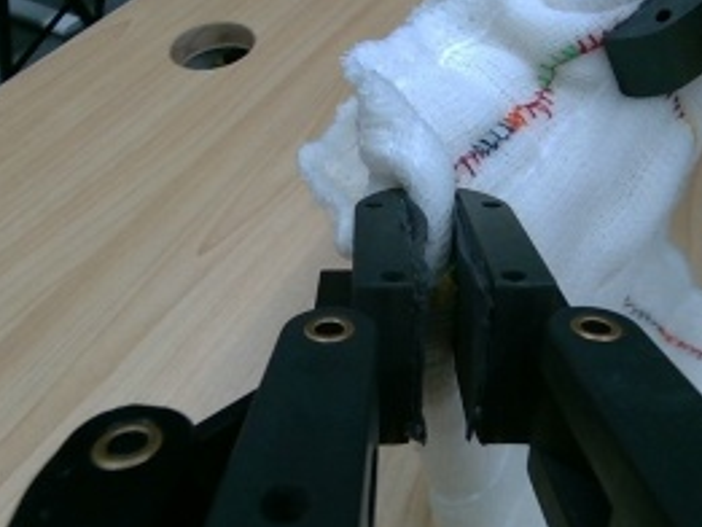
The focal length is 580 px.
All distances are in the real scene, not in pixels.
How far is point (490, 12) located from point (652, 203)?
5.8 centimetres

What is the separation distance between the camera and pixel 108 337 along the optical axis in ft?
0.74

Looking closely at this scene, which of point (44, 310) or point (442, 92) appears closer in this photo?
point (442, 92)

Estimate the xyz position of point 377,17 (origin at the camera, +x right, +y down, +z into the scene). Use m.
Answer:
(0.017, -0.149, 0.348)

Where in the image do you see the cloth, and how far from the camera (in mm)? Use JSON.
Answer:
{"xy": [517, 135], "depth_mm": 110}

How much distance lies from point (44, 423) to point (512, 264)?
0.19m

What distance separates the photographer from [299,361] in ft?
0.22

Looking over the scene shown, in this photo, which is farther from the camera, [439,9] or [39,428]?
[39,428]

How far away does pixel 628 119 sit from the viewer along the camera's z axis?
0.12m

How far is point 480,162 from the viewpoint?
0.11 m

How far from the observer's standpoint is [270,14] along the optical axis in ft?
1.18

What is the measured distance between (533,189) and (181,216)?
0.19 m

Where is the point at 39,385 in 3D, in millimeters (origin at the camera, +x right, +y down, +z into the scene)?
(-111, 44, 215)

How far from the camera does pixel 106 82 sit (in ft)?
1.07

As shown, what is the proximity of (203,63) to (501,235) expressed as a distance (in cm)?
30.3

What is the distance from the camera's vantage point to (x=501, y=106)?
110 millimetres

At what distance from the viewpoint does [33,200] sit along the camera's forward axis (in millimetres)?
274

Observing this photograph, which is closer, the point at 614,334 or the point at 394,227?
the point at 614,334
